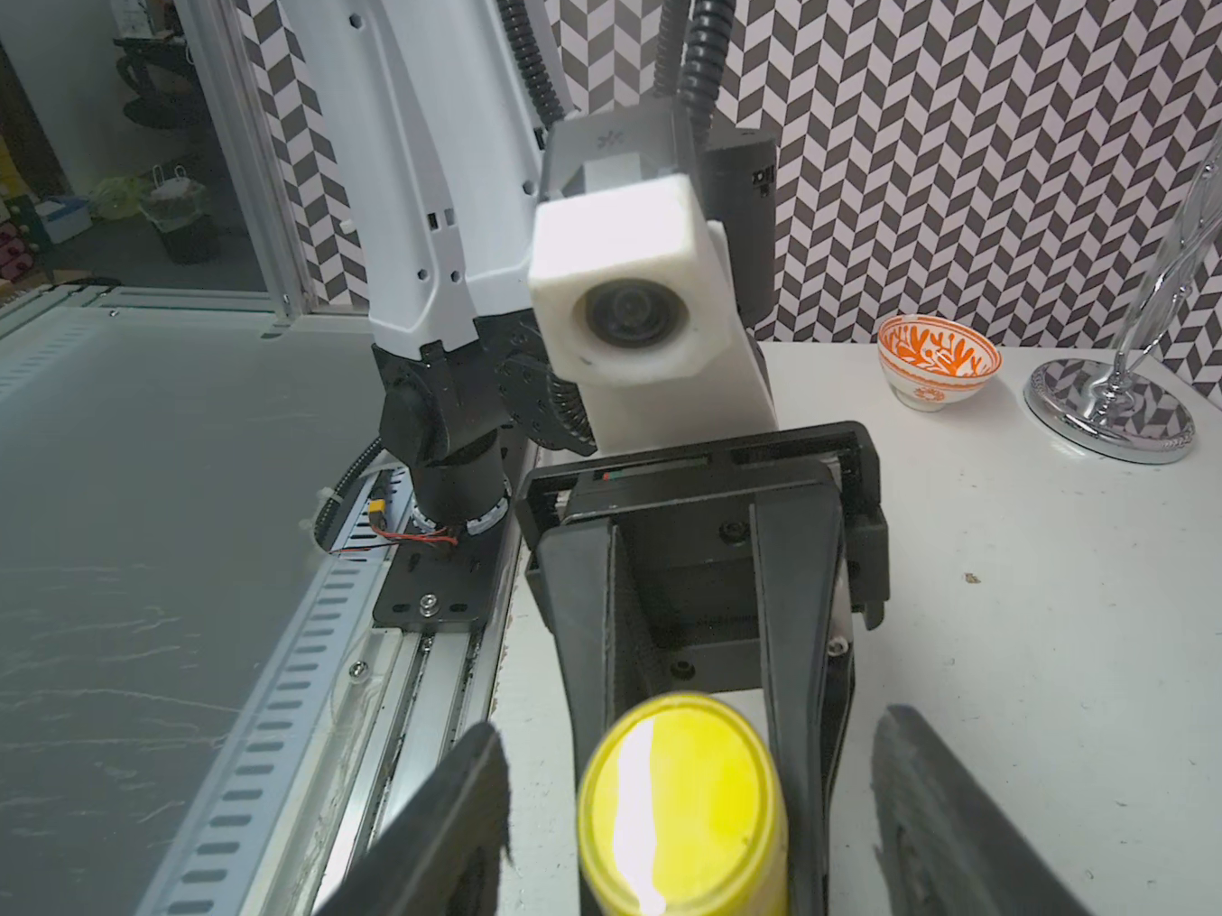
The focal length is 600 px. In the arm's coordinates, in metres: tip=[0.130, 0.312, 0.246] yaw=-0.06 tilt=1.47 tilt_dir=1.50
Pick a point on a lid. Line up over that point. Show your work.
Lid: at (679, 791)
Where the gripper would land: (660, 749)
Offset right in the image: about 0.002 m
Offset up in the image: about -0.005 m
Image right, in the arm's axes = (cos(yaw), sin(yaw)) = (cos(-0.06), sin(-0.06)) = (0.998, -0.060)
Image up, in the arm's axes = (-sin(yaw), cos(yaw)) = (0.060, 0.998)
Move = offset right * image right + offset up * image up = 0.002 * (0.998, -0.060) + (-0.005) * (0.060, 0.998) = (0.002, -0.005) m
New position = tip + move = (0.130, 0.312) + (0.002, -0.005) = (0.132, 0.307) m
Length of the move = sqrt(0.002^2 + (-0.005)^2) = 0.005 m
Lined up already (within 0.02 m)? 0.005 < 0.02, so yes
